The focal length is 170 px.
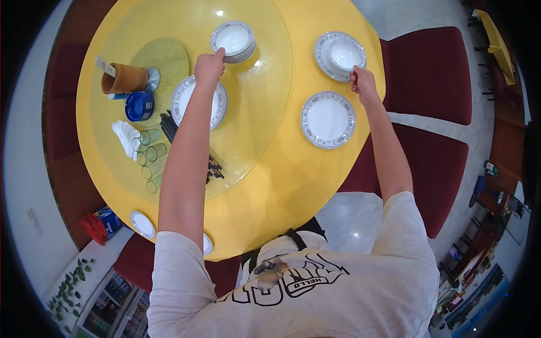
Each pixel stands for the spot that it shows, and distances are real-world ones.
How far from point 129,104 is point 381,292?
807 millimetres

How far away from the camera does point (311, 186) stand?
22.36 inches

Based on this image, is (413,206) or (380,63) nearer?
(413,206)

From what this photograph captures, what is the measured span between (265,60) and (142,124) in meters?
0.499

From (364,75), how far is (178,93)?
0.523m

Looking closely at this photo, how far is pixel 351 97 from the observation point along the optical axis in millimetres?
483

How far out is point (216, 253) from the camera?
2.278ft

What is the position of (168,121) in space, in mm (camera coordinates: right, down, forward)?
(-340, -147, 485)

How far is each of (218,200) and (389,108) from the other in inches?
35.47

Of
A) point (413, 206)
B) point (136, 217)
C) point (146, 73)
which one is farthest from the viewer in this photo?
point (136, 217)

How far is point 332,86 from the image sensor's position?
1.554 feet

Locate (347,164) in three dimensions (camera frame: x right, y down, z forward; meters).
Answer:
(0.256, -0.006, 0.551)

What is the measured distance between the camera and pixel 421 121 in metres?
1.125

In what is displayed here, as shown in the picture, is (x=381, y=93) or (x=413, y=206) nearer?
(x=413, y=206)

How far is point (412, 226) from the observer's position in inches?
8.26

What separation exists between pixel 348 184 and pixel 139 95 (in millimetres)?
980

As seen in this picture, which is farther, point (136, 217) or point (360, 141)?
point (136, 217)

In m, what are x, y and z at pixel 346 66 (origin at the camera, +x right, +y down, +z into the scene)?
(0.214, -0.285, 0.402)

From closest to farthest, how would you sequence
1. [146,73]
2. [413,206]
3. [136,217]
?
[413,206], [146,73], [136,217]

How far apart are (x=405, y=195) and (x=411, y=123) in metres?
1.444

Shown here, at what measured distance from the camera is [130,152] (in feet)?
1.683

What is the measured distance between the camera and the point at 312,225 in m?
0.630

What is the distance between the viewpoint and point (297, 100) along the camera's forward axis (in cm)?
48.8
